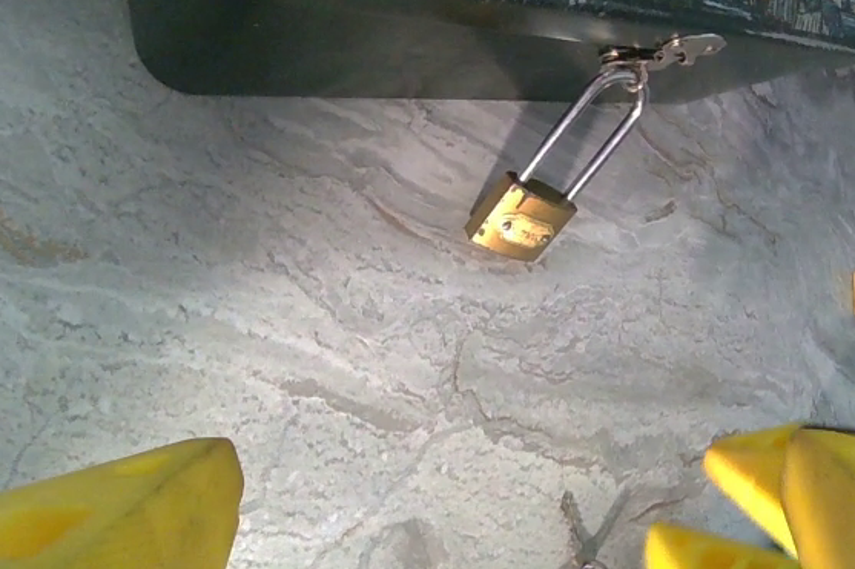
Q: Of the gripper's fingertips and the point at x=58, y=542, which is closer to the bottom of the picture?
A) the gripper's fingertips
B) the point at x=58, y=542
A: B) the point at x=58, y=542
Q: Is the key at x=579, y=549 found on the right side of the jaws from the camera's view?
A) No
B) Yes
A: B) Yes
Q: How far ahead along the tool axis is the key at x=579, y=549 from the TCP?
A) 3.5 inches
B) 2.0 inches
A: A) 3.5 inches
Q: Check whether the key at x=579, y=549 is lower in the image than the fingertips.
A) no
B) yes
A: B) yes
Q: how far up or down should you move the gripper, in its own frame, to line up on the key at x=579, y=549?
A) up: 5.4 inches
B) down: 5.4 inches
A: B) down: 5.4 inches
